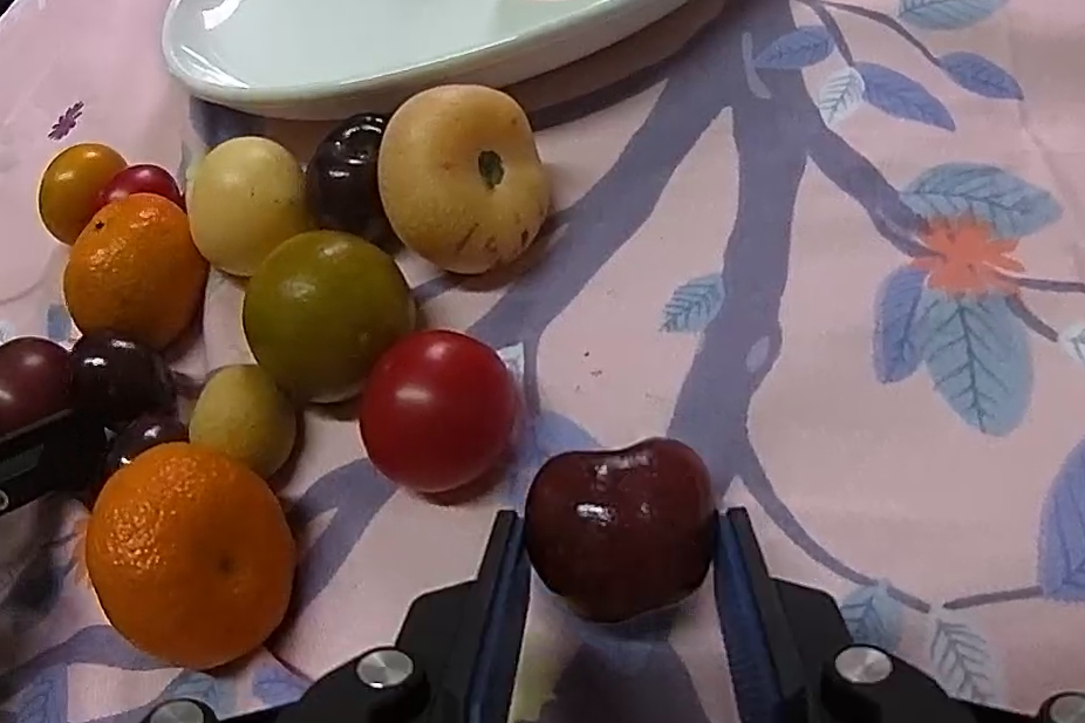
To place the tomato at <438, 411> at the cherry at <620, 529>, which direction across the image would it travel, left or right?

Right.

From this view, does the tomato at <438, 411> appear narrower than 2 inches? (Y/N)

Y.

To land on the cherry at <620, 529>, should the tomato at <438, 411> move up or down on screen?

Down.

